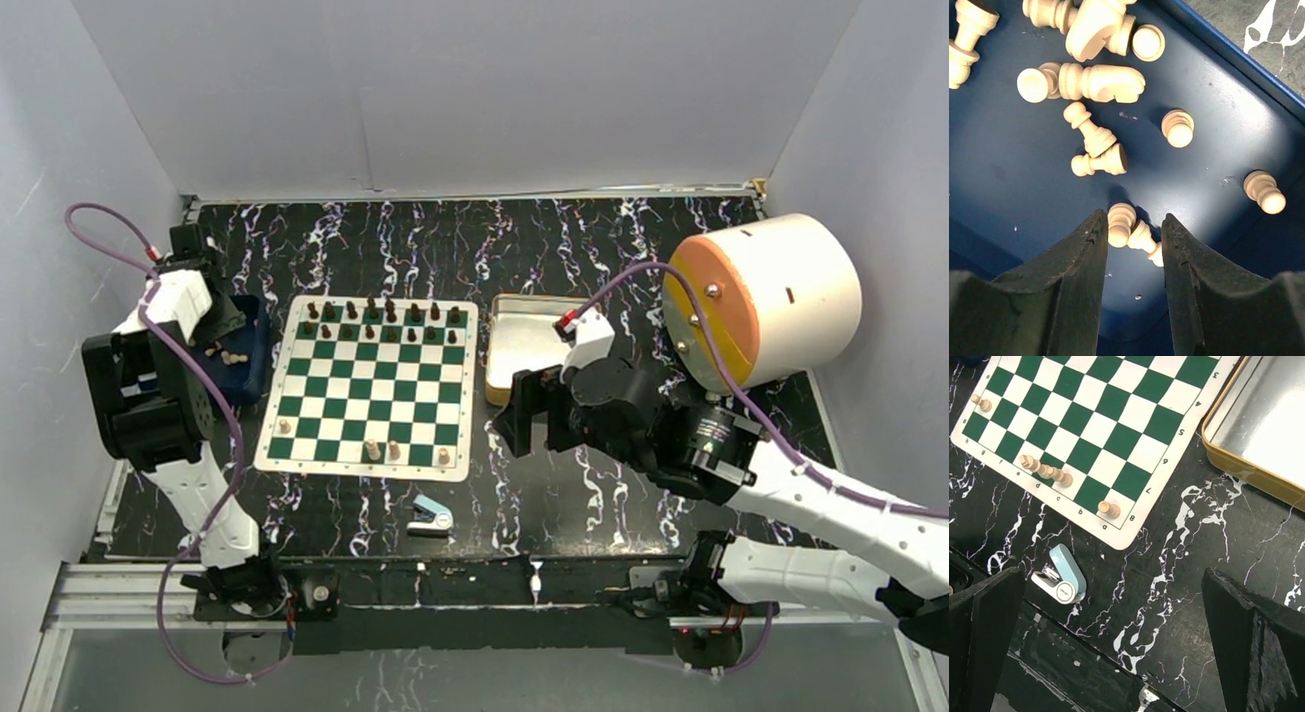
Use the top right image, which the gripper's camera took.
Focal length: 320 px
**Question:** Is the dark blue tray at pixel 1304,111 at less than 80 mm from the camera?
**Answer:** no

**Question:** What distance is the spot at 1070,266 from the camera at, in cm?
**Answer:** 8.3 cm

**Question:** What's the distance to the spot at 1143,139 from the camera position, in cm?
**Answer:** 16.8 cm

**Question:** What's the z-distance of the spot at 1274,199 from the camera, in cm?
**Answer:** 14.6 cm

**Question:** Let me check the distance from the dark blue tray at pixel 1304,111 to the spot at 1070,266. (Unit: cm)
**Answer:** 9.2 cm

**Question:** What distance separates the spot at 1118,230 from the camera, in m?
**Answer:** 0.164 m

